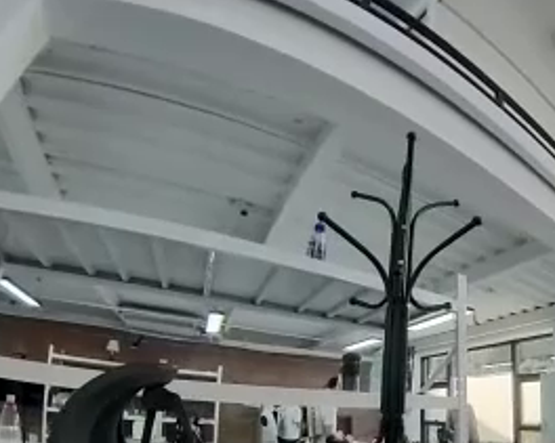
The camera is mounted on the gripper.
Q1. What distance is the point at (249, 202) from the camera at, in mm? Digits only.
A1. 2683

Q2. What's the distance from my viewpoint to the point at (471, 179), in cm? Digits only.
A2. 153.9

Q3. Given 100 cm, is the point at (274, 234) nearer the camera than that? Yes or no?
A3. No

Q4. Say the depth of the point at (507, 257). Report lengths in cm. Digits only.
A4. 233.0

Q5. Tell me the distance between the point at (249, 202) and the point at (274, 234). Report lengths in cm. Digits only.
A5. 31.1

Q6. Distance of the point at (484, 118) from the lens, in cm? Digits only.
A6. 150.0

